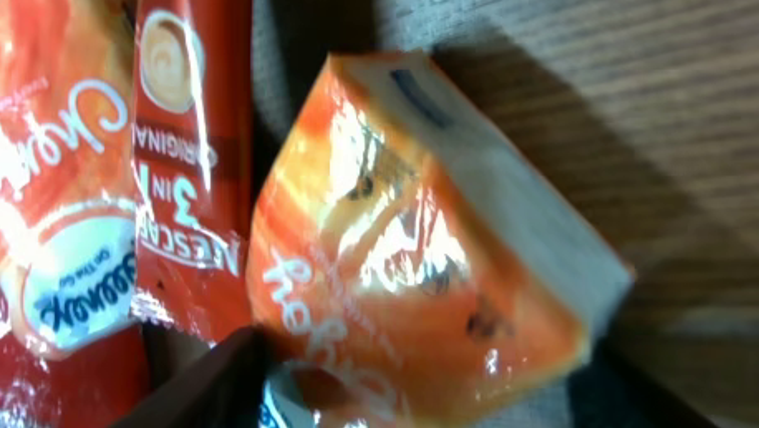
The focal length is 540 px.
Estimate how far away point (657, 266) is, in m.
0.085
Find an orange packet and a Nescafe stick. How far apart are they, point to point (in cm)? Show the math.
Orange packet: at (408, 274), depth ≈ 7.3 cm
Nescafe stick: at (191, 107), depth ≈ 9.1 cm
Difference across the image ≈ 4.4 cm
Depth difference = 9.1 - 7.3 = 1.8 cm
Total distance = √(difference across the image² + depth difference²) = √(4.4² + 1.8²) = 4.8 cm
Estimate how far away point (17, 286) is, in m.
0.111
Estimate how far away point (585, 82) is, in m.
0.082
